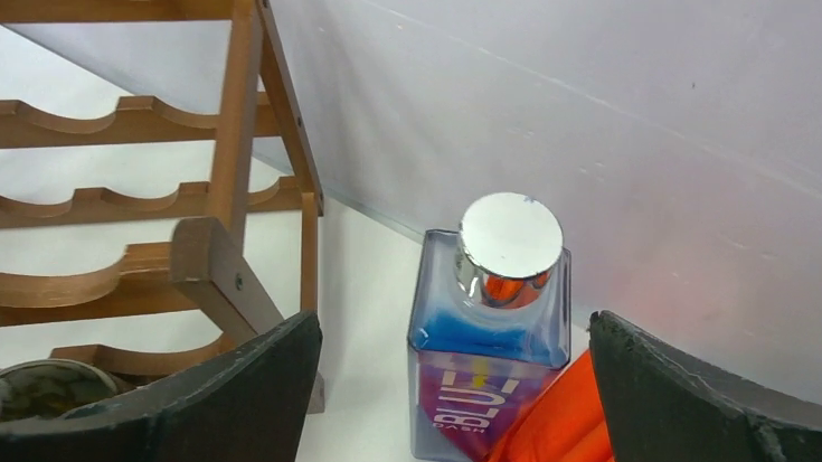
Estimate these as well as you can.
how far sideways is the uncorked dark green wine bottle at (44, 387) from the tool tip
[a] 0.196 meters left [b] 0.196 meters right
[a] 0.196 meters left
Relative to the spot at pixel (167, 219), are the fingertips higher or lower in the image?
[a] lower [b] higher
[a] lower
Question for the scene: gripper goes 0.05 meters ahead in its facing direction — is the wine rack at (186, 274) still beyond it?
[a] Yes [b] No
[b] No
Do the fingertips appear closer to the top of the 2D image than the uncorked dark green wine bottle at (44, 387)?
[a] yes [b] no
[a] yes
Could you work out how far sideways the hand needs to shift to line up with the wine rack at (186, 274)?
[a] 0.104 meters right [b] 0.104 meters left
[b] 0.104 meters left
